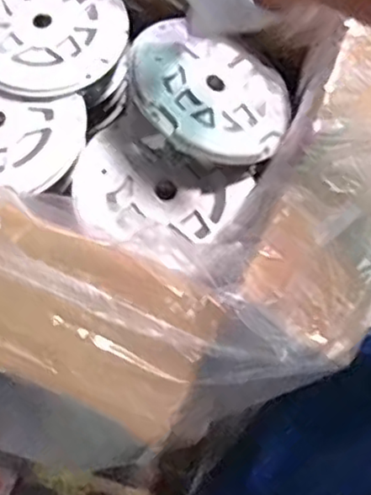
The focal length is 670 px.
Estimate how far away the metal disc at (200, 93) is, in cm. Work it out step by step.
Edges: (131, 92), (288, 93)
True span ≈ 12.3 cm
Apparent span = √((288 - 131)² + (93 - 92)²) = 157 px
Distance = focal length × true span / apparent span = 670 × 12.3 / 157 = 52.5 cm
